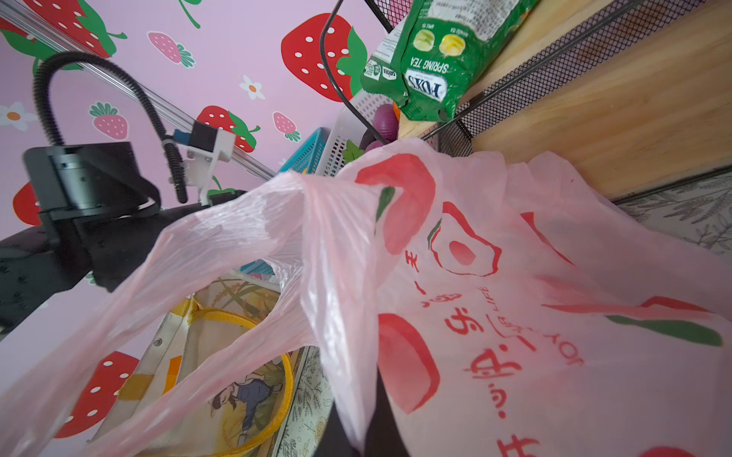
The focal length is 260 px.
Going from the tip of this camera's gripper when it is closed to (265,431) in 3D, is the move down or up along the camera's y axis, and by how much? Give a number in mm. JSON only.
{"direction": "down", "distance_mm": 243}

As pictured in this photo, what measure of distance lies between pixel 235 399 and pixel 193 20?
669 mm

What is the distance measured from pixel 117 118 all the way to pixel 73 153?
0.67 m

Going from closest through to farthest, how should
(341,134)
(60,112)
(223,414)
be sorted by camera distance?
1. (223,414)
2. (341,134)
3. (60,112)

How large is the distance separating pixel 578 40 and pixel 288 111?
640 millimetres

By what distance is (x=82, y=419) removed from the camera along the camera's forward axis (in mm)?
559

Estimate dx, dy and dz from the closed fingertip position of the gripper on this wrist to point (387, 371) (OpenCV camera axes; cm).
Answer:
(1.3, 1.4, 2.4)

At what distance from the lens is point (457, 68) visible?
15.0cm

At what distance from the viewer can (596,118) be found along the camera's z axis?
251mm

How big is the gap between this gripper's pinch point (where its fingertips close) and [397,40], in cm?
21.1

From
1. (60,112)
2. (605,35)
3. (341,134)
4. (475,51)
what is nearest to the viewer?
(475,51)

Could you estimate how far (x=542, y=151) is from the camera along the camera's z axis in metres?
0.28

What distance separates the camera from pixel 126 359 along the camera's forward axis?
0.62 m

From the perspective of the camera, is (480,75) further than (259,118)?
No

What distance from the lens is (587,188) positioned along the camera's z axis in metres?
0.22

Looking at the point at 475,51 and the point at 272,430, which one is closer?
the point at 475,51

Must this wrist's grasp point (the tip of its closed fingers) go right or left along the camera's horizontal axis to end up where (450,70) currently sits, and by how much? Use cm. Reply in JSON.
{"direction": "right", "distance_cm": 5.4}

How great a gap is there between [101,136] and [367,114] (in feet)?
2.29

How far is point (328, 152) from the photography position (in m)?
0.56

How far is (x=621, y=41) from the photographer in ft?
0.83

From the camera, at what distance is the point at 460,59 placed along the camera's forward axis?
0.15 m

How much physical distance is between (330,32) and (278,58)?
140mm

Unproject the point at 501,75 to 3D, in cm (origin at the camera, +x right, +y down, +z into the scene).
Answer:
(8.7, -8.5, 15.9)

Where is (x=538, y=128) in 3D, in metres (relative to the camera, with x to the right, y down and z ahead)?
(0.203, -0.101, 0.294)

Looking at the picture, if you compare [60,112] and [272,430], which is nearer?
[272,430]

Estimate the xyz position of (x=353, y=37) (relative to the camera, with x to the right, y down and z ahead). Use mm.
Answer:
(-15, -320, 474)

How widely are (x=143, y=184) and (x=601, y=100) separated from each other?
46.4 cm
